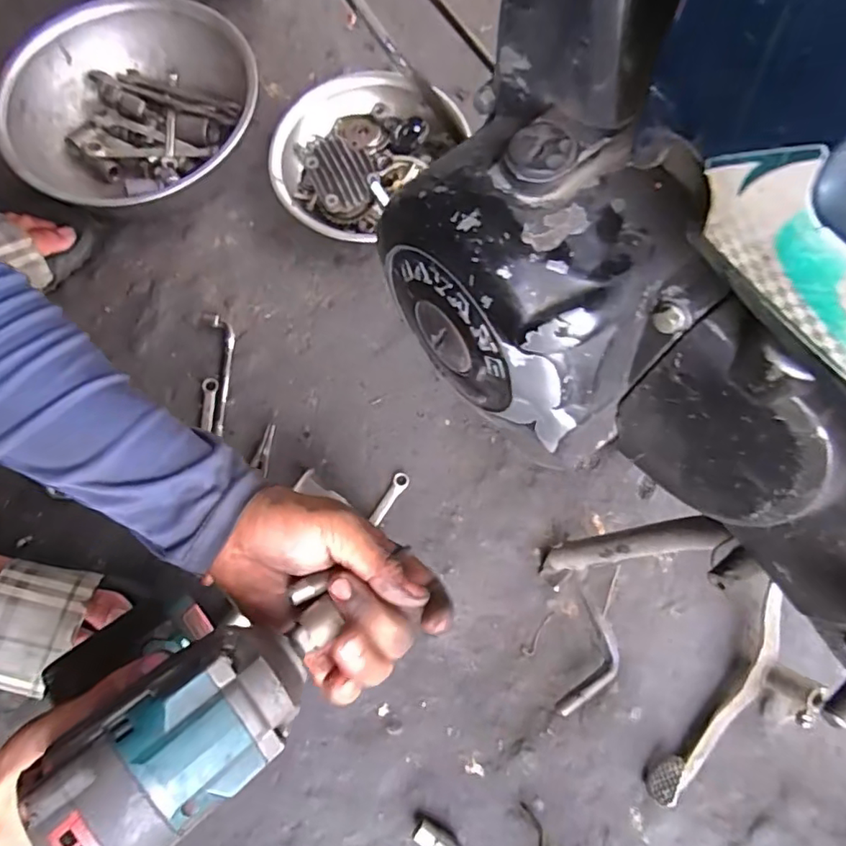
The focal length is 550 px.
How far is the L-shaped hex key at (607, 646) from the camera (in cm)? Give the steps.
Edges: (583, 588), (559, 716)
Physical size ≈ 11.4 cm
Size in pixels = sqrt((583 - 559)^2 + (716 - 588)^2) = 130 px
Distance = focal length * physical size / size in pixels = 550 * 11.4 / 130 = 48.2 cm
